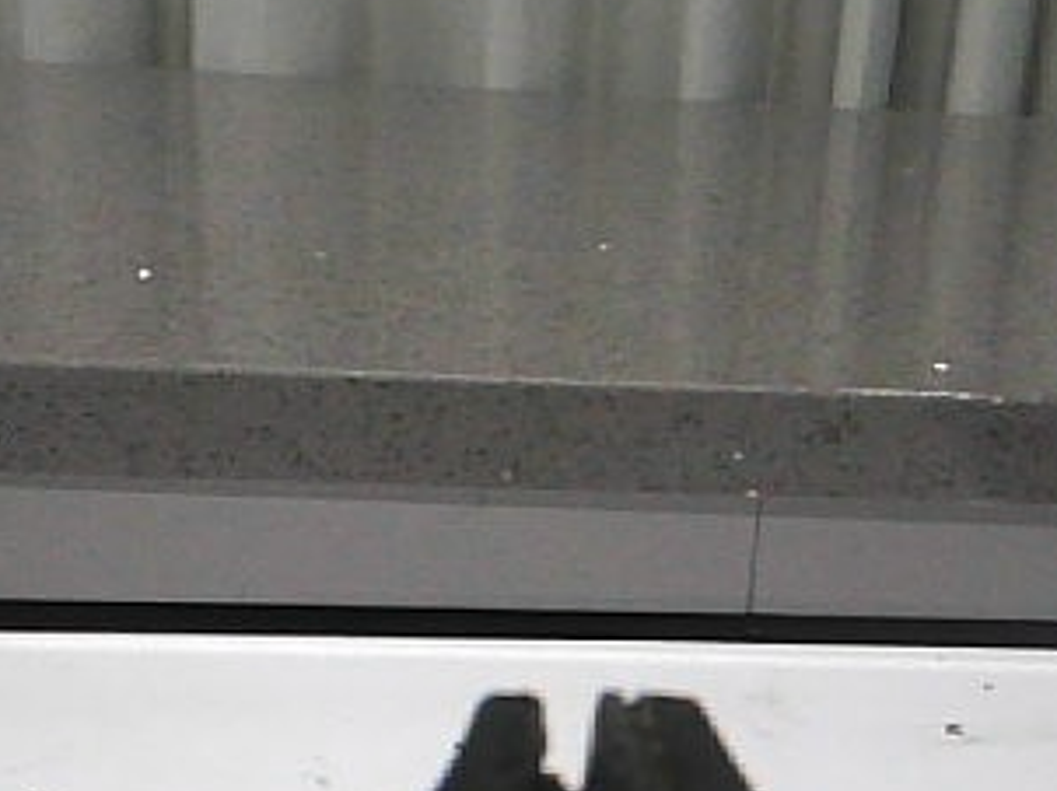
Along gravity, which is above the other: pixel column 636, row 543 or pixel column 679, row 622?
Pixel column 636, row 543
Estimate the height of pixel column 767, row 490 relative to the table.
~5.7 centimetres
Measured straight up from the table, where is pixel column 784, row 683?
~0.0 centimetres
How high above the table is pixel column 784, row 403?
~9.1 centimetres
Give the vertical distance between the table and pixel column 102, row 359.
~9.5 centimetres
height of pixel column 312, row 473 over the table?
~5.9 centimetres
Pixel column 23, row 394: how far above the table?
~8.4 centimetres
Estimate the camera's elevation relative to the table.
~27.0 centimetres
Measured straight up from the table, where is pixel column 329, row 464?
~6.2 centimetres
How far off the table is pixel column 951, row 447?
~7.7 centimetres
